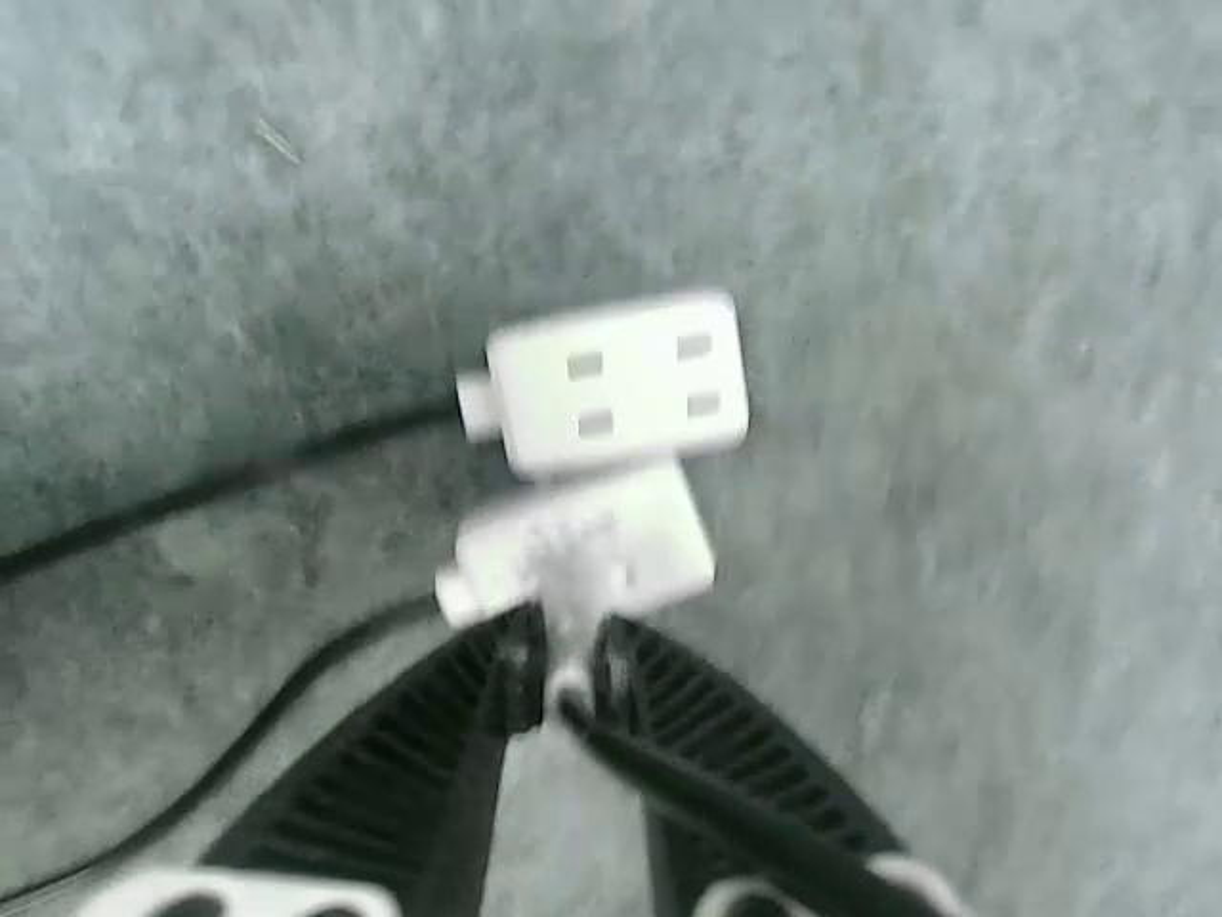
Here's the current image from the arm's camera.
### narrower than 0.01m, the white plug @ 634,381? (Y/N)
N

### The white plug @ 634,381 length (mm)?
It's 58mm long.

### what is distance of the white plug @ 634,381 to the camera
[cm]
17.2cm or so.

